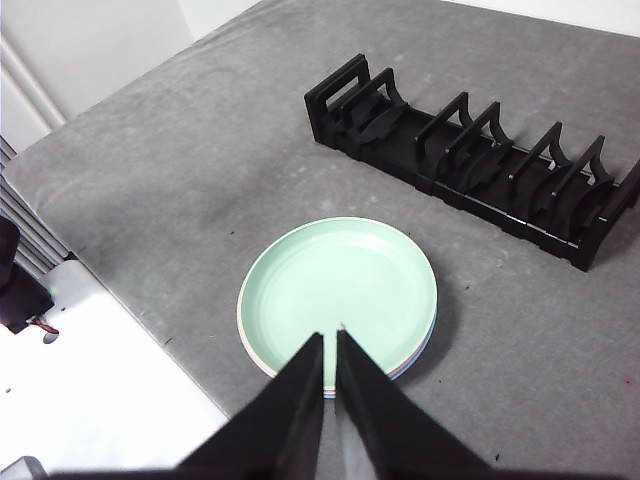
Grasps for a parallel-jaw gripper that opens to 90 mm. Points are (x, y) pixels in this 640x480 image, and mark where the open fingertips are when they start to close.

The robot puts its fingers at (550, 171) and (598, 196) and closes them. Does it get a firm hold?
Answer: Yes

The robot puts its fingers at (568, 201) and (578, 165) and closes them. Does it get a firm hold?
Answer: No

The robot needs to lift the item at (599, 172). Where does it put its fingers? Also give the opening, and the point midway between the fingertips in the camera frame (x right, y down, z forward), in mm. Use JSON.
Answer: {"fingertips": [[543, 177], [599, 195]], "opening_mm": 56, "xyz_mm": [254, -54, 474]}

